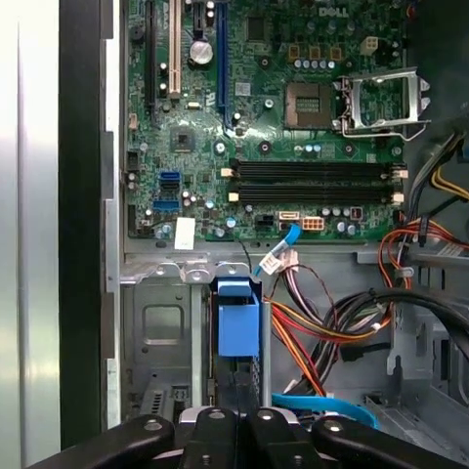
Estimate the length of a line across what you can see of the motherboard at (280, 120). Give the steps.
Real span ≈ 24.1 cm
Edge pixels: (128, 119), (417, 121)
Span in the image = √((417 − 128)² + (121 − 119)²) = 289 px
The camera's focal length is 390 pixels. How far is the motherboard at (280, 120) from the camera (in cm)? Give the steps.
Distance = focal length × real span ÷ span in the image = 390 × 24.1 ÷ 289 = 32.5 cm
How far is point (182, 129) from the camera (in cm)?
33.3
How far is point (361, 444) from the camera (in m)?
0.099
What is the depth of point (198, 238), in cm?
33.8
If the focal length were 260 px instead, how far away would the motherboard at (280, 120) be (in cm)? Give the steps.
Distance = focal length × real span ÷ span in the image = 260 × 24.1 ÷ 289 = 21.7 cm
